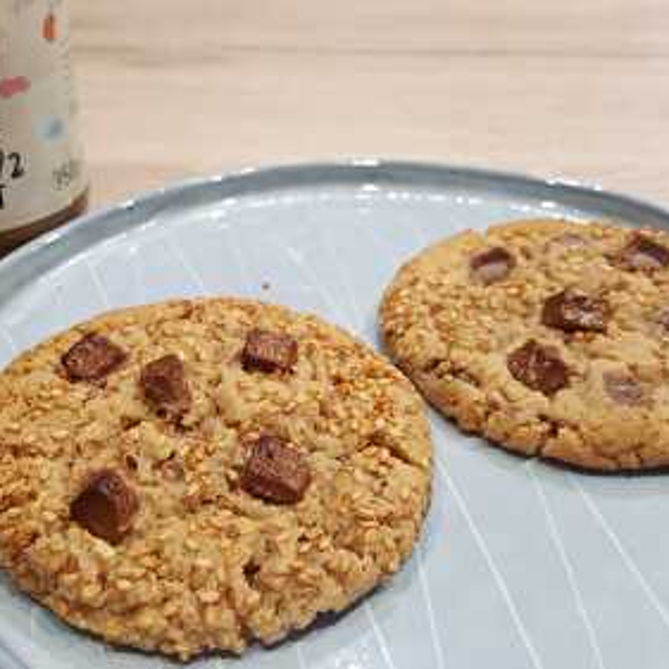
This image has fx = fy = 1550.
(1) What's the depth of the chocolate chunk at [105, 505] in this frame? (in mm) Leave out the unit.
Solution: 308
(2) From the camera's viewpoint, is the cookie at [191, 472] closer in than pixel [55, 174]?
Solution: yes
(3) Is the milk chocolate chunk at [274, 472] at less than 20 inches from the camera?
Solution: yes
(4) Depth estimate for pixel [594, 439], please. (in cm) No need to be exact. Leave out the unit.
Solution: 33
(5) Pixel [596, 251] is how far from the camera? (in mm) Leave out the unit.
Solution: 388
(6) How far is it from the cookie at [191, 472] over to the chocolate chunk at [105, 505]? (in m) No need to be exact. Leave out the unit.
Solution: 0.02
